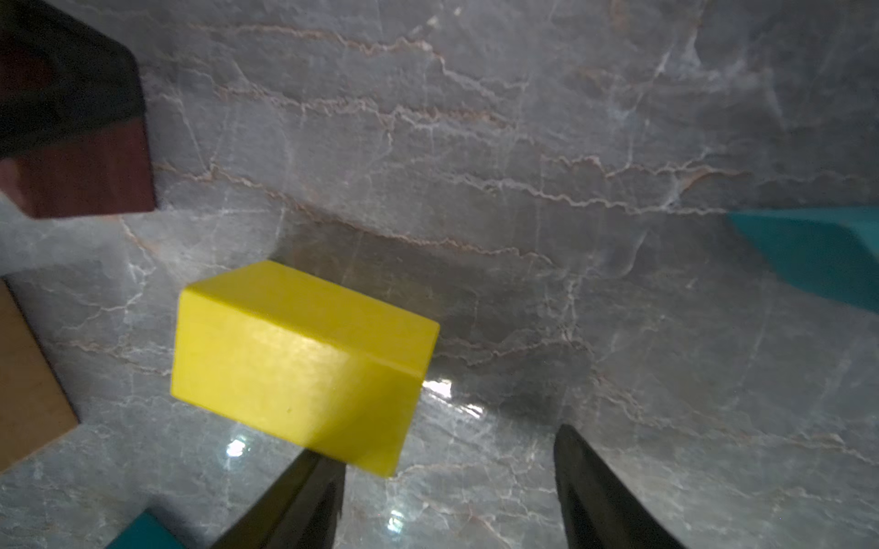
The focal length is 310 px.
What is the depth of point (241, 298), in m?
0.074
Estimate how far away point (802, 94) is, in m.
0.076
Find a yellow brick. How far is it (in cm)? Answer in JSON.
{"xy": [303, 359], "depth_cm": 7.1}
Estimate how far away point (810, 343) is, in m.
0.088
